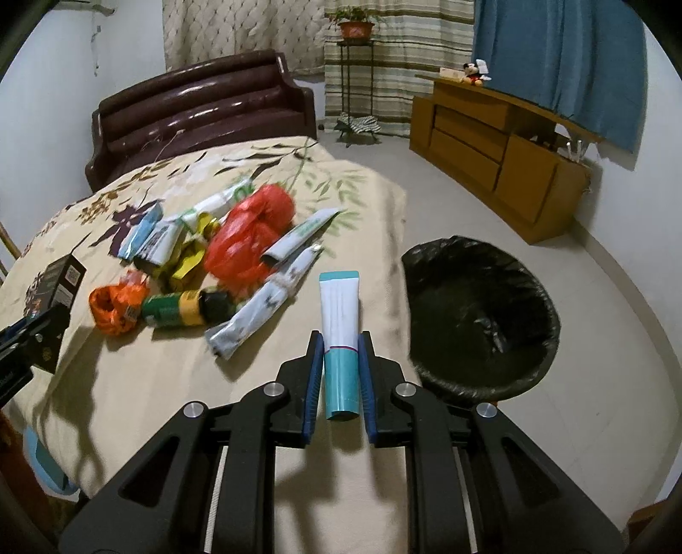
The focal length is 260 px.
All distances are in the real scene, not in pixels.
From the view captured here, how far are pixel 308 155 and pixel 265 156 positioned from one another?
0.08 metres

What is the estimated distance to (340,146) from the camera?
6.792ft

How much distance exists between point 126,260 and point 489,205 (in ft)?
5.39

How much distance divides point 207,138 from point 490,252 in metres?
1.92

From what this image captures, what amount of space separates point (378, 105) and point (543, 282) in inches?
78.68

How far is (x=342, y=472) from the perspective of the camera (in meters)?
0.10

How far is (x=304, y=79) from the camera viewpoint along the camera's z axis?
2.08m

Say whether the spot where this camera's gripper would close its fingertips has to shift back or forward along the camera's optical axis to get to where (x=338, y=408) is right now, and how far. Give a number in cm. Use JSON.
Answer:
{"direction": "back", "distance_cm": 3.5}

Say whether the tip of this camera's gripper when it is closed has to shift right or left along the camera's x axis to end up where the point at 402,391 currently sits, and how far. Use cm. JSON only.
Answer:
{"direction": "right", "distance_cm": 1.8}

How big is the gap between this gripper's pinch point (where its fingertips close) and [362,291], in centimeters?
5.6

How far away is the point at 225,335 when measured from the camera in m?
0.13

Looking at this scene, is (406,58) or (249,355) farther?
(406,58)

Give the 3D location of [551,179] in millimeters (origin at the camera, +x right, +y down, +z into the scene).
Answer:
(972, -444, 864)

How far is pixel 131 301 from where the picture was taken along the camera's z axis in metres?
0.15

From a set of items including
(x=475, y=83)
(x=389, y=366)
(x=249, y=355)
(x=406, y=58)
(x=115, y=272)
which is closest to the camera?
(x=389, y=366)

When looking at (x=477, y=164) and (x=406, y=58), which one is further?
(x=406, y=58)

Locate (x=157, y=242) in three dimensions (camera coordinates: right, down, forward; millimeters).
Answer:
(-157, -28, 184)

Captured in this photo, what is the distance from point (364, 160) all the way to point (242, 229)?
1.87 metres

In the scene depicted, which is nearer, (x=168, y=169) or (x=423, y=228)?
(x=168, y=169)

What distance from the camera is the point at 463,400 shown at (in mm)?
225

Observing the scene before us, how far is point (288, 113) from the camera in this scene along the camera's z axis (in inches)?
70.55

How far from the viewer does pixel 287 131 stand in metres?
1.83

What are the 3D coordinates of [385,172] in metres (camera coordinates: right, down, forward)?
(0.300, -0.698, 1.677)

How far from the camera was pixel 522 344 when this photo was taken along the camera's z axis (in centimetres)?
30.7

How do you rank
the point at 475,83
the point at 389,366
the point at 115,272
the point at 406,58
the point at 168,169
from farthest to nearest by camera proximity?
1. the point at 406,58
2. the point at 475,83
3. the point at 168,169
4. the point at 115,272
5. the point at 389,366

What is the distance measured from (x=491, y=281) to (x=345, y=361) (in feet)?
1.13

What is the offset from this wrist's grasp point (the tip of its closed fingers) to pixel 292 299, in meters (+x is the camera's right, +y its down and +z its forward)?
(-0.034, -0.020, 0.045)
